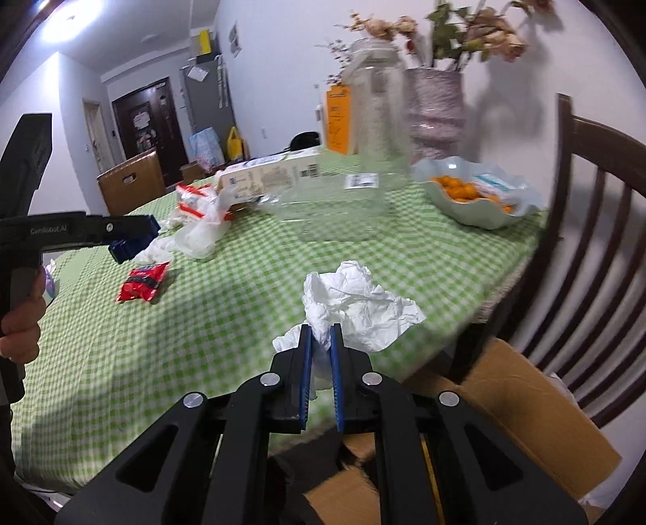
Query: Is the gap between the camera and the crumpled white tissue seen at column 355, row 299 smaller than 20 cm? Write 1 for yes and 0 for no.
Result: 1
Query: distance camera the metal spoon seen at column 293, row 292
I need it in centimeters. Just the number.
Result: no metal spoon in view
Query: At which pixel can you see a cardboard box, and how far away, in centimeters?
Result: column 505, row 408, 19.4 cm
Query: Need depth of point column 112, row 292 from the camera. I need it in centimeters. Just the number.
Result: 29.7
